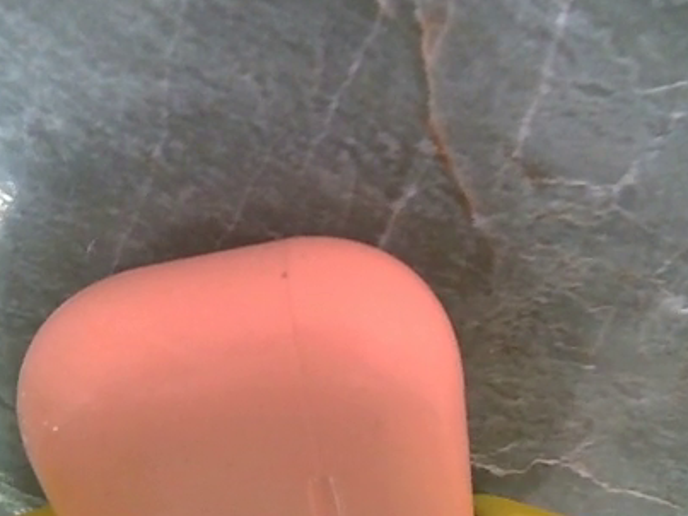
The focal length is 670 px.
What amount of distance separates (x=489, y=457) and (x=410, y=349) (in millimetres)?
33

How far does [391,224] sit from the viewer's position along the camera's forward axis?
0.074m

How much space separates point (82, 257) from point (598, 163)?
5.6 centimetres

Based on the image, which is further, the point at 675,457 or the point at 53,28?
the point at 675,457

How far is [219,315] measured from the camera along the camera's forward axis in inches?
2.42

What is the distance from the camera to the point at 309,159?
7.0cm

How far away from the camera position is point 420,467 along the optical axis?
0.068m

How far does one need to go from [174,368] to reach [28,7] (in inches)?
1.44

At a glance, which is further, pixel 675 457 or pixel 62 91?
pixel 675 457

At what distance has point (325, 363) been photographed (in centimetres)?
6.2

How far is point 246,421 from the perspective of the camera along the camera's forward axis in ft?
0.205

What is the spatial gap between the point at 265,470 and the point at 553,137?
0.146 ft

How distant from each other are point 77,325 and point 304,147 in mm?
29

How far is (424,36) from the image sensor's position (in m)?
0.065

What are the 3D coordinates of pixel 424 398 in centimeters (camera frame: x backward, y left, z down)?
(-6.5, -0.8, 1.4)

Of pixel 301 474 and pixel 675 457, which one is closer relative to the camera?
pixel 301 474

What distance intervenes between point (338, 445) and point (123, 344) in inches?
0.90

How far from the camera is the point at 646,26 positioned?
67 millimetres

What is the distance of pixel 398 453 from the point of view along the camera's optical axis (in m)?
0.066

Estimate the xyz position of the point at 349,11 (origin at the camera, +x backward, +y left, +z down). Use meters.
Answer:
(-0.064, 0.000, -0.023)

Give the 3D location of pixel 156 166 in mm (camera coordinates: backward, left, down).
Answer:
(-68, 20, -9)
